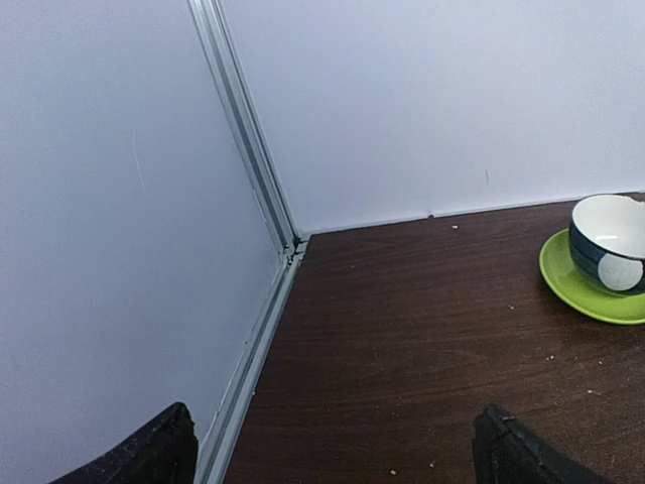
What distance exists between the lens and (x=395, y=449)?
0.206 m

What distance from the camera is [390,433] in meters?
0.218

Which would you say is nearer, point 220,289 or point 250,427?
point 250,427

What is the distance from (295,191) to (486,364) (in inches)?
14.21

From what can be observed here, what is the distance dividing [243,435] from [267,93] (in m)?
0.410

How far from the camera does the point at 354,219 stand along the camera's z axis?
1.667ft

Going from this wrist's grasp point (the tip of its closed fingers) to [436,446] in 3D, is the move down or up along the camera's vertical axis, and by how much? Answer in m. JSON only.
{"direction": "down", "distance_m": 0.080}

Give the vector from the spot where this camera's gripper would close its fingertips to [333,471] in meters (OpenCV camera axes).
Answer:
(0.000, 0.100, 0.110)

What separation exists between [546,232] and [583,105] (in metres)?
0.200

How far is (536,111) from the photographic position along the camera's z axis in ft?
1.228

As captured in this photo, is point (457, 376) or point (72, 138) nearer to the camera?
point (72, 138)

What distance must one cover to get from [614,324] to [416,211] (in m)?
0.315

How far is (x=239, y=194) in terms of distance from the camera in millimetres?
417

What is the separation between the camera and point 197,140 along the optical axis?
1.113 ft

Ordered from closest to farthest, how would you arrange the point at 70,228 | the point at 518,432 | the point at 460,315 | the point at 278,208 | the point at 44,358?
the point at 518,432 → the point at 44,358 → the point at 70,228 → the point at 460,315 → the point at 278,208

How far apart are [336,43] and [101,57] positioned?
11.13 inches

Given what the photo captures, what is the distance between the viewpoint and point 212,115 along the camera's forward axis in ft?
1.222

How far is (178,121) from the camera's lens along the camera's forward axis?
30.9cm

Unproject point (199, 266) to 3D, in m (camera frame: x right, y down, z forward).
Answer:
(-0.130, 0.014, 0.318)

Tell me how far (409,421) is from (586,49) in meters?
0.494

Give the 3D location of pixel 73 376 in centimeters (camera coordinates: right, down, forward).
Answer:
(-16.3, 7.9, 16.2)

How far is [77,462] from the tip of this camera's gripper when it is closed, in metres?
0.184

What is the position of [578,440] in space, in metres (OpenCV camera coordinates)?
(0.168, 0.127, 0.162)

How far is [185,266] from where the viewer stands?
298 mm

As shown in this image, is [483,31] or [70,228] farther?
[483,31]

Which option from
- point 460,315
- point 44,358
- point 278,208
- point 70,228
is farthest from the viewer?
point 278,208

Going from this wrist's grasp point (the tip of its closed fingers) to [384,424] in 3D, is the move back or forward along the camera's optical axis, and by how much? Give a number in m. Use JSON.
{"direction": "forward", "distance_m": 0.133}
